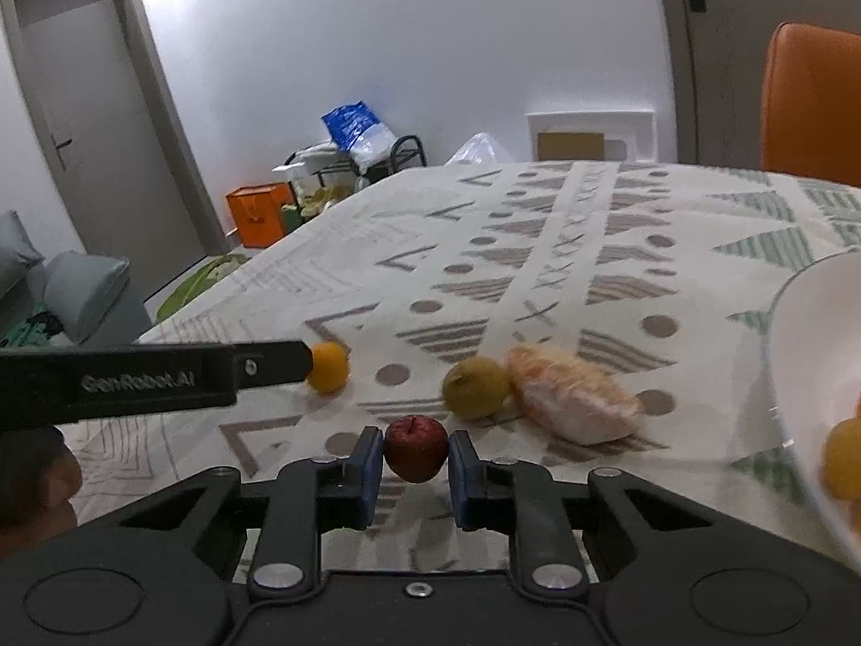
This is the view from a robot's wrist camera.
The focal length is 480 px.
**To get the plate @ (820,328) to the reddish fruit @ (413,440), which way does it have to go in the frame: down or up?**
Down.

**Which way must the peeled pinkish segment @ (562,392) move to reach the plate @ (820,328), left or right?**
Right.

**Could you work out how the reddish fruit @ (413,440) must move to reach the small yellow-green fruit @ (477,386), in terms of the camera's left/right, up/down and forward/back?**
25 mm right, 6 mm up and 65 mm forward.

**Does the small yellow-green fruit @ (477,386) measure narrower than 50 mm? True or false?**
True.

